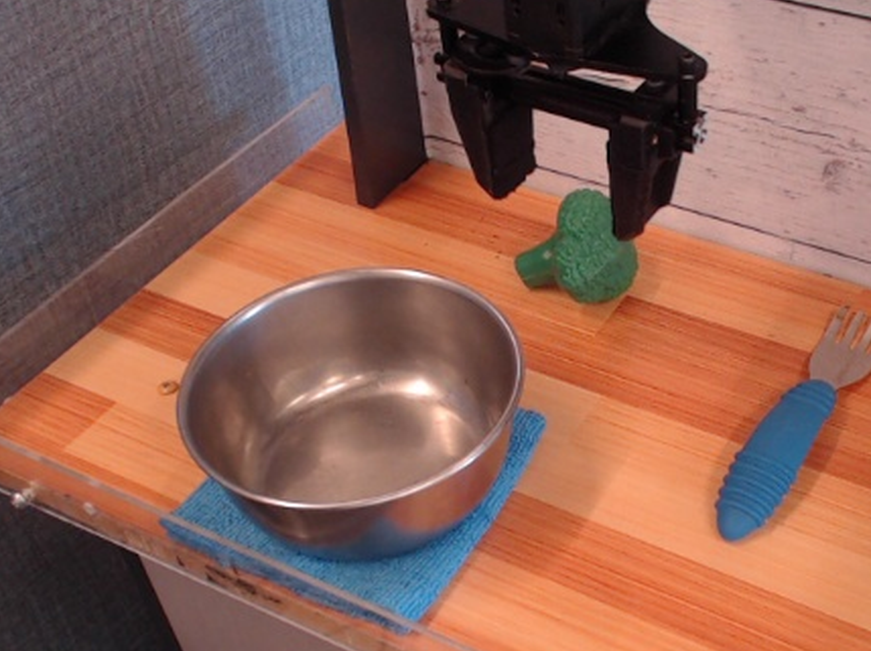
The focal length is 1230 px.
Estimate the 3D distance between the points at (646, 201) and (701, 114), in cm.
3.5
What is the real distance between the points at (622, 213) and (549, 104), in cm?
4.4
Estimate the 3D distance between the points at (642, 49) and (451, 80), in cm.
7.0
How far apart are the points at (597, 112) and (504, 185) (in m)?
0.059
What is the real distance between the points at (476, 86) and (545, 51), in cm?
3.4
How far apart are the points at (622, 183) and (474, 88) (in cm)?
6.0
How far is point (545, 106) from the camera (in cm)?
41.3
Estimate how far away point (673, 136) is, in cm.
39.2
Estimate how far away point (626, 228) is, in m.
0.419
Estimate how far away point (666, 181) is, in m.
0.426
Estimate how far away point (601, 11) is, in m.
0.386
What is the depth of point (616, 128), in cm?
38.9
